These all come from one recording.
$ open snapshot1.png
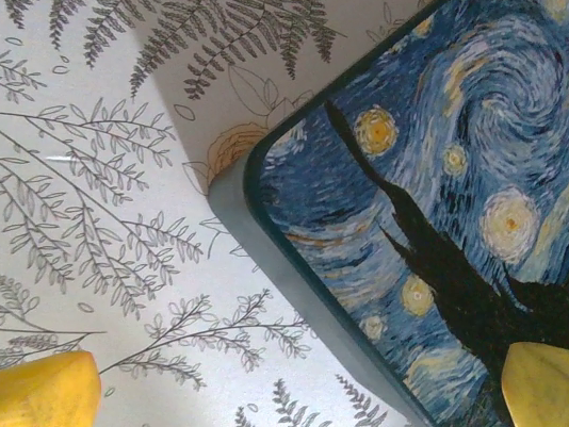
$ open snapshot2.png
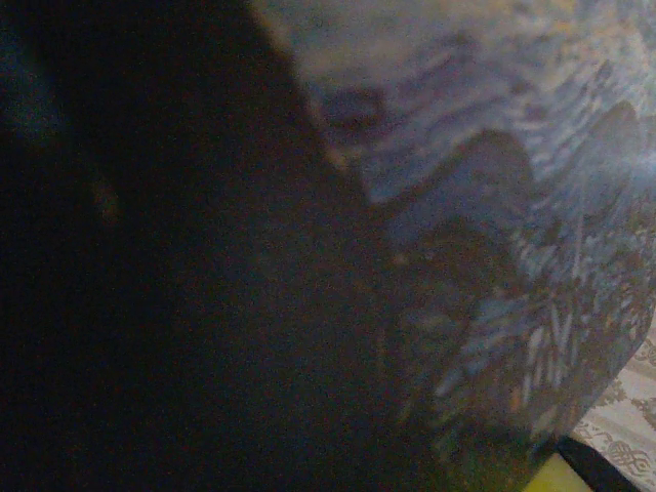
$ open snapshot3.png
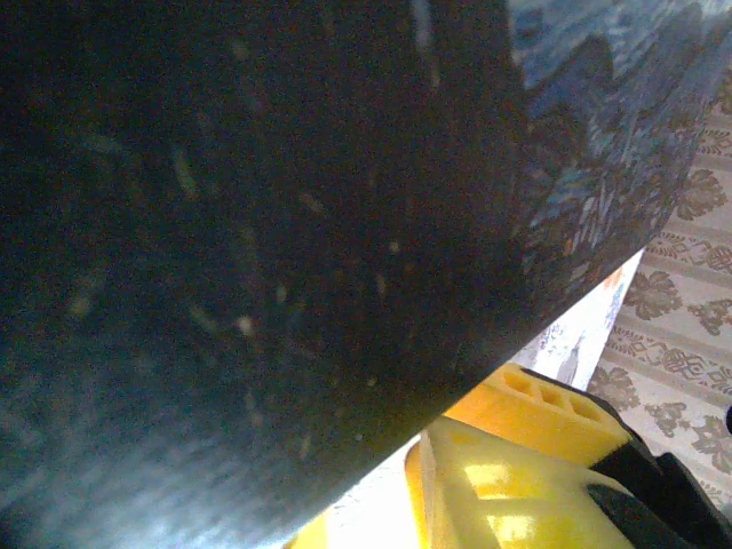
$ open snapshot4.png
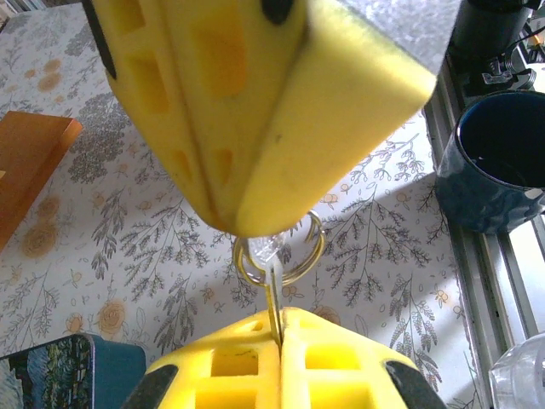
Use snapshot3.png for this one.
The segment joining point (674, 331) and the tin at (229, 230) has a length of 671 mm.
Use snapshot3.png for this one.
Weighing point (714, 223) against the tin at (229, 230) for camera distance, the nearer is the tin at (229, 230).
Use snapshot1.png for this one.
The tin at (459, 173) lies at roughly 121 mm from the camera.
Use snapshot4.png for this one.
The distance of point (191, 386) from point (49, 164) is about 456 mm.
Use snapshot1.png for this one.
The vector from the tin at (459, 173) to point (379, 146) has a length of 28 mm.
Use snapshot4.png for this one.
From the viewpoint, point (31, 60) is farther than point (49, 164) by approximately 138 mm.
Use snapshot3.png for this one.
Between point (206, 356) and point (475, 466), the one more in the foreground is point (206, 356).
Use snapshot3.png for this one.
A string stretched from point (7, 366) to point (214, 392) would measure 16 mm.
